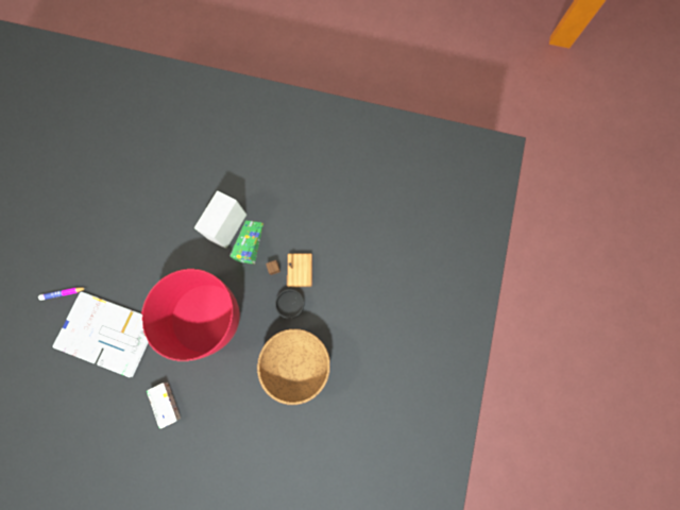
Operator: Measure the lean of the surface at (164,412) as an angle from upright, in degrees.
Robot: About 90°
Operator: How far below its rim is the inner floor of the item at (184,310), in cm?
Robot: About 10.3 cm
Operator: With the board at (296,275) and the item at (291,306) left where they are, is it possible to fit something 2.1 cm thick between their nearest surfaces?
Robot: No
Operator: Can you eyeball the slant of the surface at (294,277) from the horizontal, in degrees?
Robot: About 0°
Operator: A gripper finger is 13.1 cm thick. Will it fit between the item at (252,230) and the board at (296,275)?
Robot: No
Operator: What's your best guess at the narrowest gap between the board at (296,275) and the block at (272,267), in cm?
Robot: About 1.8 cm
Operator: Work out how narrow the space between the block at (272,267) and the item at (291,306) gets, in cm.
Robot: About 4.6 cm
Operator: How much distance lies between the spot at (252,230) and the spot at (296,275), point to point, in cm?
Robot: About 14.5 cm
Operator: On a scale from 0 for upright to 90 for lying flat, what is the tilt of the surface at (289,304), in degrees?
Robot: About 90°
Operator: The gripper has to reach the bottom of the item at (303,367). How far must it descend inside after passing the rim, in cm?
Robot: About 5.7 cm
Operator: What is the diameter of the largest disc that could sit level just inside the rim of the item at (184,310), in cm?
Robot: About 16.7 cm
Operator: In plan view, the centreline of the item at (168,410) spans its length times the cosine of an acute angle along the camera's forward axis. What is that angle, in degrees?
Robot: About 24°
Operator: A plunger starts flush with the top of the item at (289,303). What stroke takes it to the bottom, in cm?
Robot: About 1.5 cm
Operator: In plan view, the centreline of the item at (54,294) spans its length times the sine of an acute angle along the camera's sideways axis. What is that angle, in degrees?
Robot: About 80°
